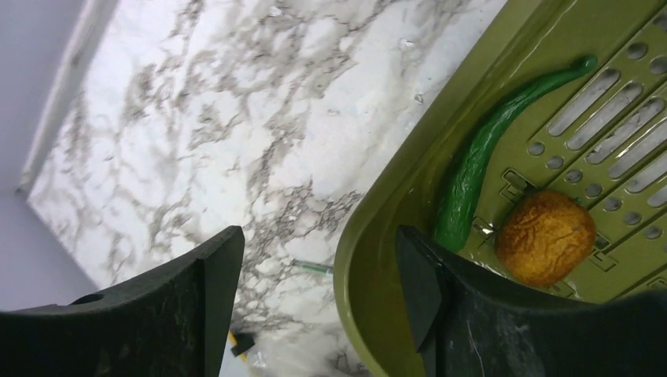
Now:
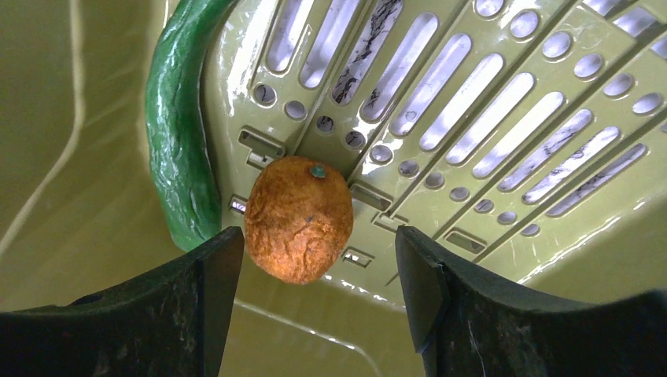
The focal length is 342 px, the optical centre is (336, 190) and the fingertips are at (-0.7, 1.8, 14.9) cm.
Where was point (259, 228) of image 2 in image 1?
[527, 232]
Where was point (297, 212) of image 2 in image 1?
[567, 222]
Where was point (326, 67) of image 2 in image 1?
[590, 138]
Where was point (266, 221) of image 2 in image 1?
[536, 226]
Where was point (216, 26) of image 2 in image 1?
[528, 105]
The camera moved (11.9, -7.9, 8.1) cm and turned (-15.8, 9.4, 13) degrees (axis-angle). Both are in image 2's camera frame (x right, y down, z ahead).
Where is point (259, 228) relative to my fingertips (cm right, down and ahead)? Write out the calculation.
In image 1: (527, 232)
Lens distortion: small
With the camera's turn undone = (527, 232) rotated by (15.8, -9.4, -13) degrees = (456, 102)
Parallax in x = 456 − 259 = 197 px
Pixels from centre = 456 − 336 = 120 px
Depth = (focal length × move right − pixels from centre × move ahead) ÷ parallax = (342 × 11.9 − 120 × 8.1) ÷ 197 = (4069.8 − 972) ÷ 197 = 3097.8 ÷ 197 = 15.7 cm
Right of the camera = (x − centre x) × depth ÷ focal length = (259 − 336) × 15.7 ÷ 342 = -3.5 cm
Down from the camera = (y − centre y) × depth ÷ focal length = (228 − 190) × 15.7 ÷ 342 = 1.7 cm
Offset = (right, down, depth) − fingertips = (-3.5, 1.7, 15.7) − (-0.7, 1.8, 14.9) = (-2.8, -0.1, 0.8) cm
Would closing now pinch that exact spot? maybe
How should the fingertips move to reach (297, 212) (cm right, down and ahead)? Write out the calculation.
In image 1: (567, 222)
Lens distortion: small
With the camera's turn undone = (567, 222) rotated by (15.8, -9.4, -13) degrees = (489, 85)
Parallax in x = 489 − 297 = 192 px
Pixels from centre = 489 − 336 = 153 px
Depth = (focal length × move right − pixels from centre × move ahead) ÷ parallax = (342 × 11.9 − 153 × 8.1) ÷ 192 = (4069.8 − 1239.3) ÷ 192 = 2830.5 ÷ 192 = 14.7 cm
Right of the camera = (x − centre x) × depth ÷ focal length = (297 − 336) × 14.7 ÷ 342 = -1.7 cm
Down from the camera = (y − centre y) × depth ÷ focal length = (212 − 190) × 14.7 ÷ 342 = 0.9 cm
Offset = (right, down, depth) − fingertips = (-1.7, 0.9, 14.7) − (-0.7, 1.8, 14.9) = (-1.0, -0.9, -0.2) cm
Would closing now pinch that exact spot? maybe
